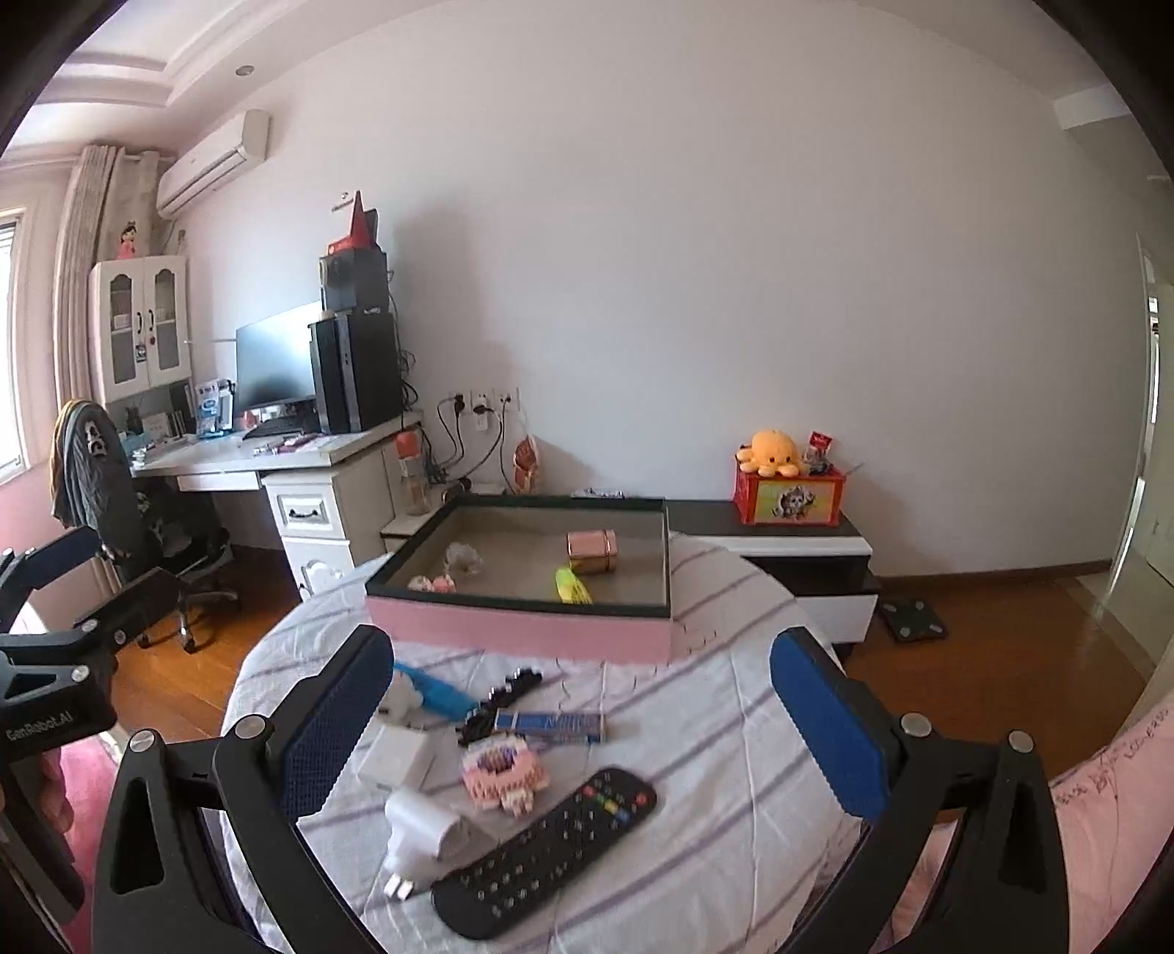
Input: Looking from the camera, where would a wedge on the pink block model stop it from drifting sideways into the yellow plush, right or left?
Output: right
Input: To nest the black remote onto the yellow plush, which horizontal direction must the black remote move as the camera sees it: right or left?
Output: right
